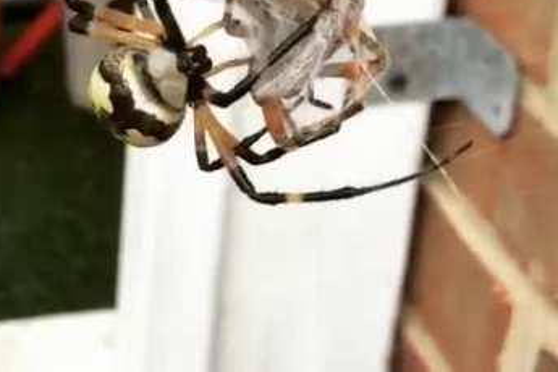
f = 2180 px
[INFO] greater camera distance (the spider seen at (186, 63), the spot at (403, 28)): spot at (403, 28)
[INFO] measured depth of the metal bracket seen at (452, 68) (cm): 58.4
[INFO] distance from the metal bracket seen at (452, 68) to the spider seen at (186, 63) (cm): 19.9
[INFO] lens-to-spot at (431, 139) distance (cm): 60.7
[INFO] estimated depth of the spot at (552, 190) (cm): 53.1
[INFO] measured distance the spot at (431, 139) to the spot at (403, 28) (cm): 4.2
